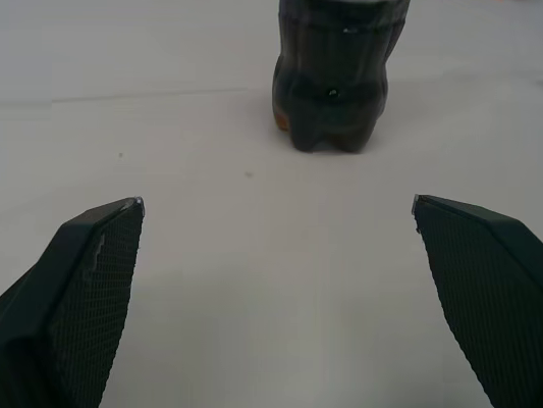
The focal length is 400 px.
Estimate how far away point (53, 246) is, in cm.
6.9
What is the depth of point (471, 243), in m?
0.08
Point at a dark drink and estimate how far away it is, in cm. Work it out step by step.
Pixel: (332, 79)
Edge pixels: (280, 31), (396, 41)
Apparent size = √((396 - 280)² + (41 - 31)²) = 116 px
True size ≈ 5.8 cm
Distance = focal length × true size / apparent size = 400 × 5.8 / 116 = 20.0 cm
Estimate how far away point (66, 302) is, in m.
0.06
